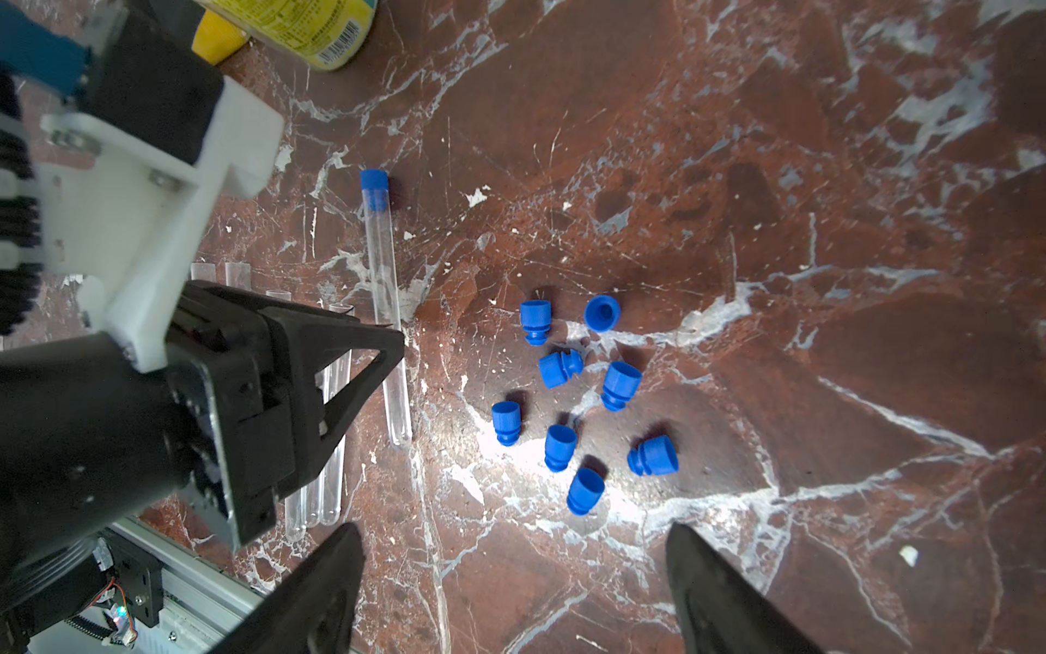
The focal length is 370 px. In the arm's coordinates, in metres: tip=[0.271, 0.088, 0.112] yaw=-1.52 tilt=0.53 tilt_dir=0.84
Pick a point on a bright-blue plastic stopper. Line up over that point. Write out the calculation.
Bright-blue plastic stopper: at (564, 364)
Going straight down, the gripper lands at: (591, 413)
Offset right in the picture: about -0.012 m
Offset up in the picture: about 0.026 m
Picture right, in the arm's axes = (cos(yaw), sin(yaw)) = (cos(-1.52), sin(-1.52)) = (0.051, -0.999)
Picture up, in the arm's axes = (-sin(yaw), cos(yaw)) = (0.999, 0.051)
Move = offset right * picture right + offset up * picture up = -0.012 * (0.051, -0.999) + 0.026 * (0.999, 0.051) = (0.025, 0.013) m
New position = tip + move = (0.271, 0.088) + (0.025, 0.013) = (0.296, 0.101) m
Length of the move = sqrt(0.025^2 + 0.013^2) = 0.028 m
Already lined up (within 0.02 m)? 0.028 >= 0.02, so no
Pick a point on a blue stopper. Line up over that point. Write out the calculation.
Blue stopper: at (651, 459)
Going straight down, the gripper lands at: (591, 413)
Offset right in the picture: about 0.030 m
Offset up in the picture: about -0.013 m
Picture right, in the arm's axes = (cos(yaw), sin(yaw)) = (cos(-1.52), sin(-1.52)) = (0.051, -0.999)
Picture up, in the arm's axes = (-sin(yaw), cos(yaw)) = (0.999, 0.051)
Move = offset right * picture right + offset up * picture up = 0.030 * (0.051, -0.999) + (-0.013) * (0.999, 0.051) = (-0.011, -0.031) m
New position = tip + move = (0.271, 0.088) + (-0.011, -0.031) = (0.260, 0.057) m
Length of the move = sqrt((-0.011)^2 + (-0.031)^2) = 0.033 m
Already lined up (within 0.02 m)? 0.033 >= 0.02, so no
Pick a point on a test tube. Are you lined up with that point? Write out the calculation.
Test tube: at (376, 180)
Going straight down, the gripper lands at: (591, 413)
Offset right in the picture: about -0.126 m
Offset up in the picture: about 0.119 m
Picture right, in the arm's axes = (cos(yaw), sin(yaw)) = (cos(-1.52), sin(-1.52)) = (0.051, -0.999)
Picture up, in the arm's axes = (-sin(yaw), cos(yaw)) = (0.999, 0.051)
Move = offset right * picture right + offset up * picture up = -0.126 * (0.051, -0.999) + 0.119 * (0.999, 0.051) = (0.112, 0.132) m
New position = tip + move = (0.271, 0.088) + (0.112, 0.132) = (0.383, 0.220) m
Length of the move = sqrt(0.112^2 + 0.132^2) = 0.173 m
Lined up (within 0.02 m)? 0.173 >= 0.02, so no
